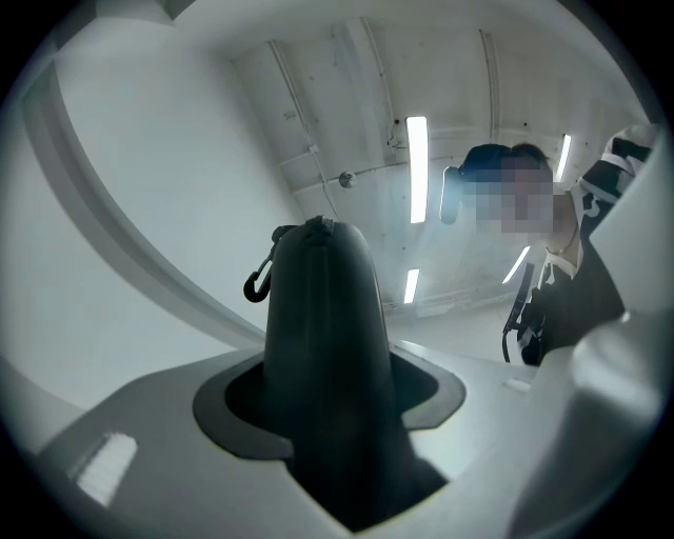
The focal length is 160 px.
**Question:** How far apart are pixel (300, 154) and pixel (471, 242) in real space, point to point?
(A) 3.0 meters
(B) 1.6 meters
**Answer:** (A)

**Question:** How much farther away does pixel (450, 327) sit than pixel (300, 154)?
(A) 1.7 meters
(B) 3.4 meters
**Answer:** (A)

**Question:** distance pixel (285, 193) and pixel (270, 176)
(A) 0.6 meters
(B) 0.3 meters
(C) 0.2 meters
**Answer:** (B)

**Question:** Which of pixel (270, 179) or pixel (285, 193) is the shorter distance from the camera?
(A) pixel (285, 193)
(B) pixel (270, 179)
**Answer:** (B)

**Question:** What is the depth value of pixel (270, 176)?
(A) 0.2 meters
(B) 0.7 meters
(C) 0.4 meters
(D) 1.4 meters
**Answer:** (D)

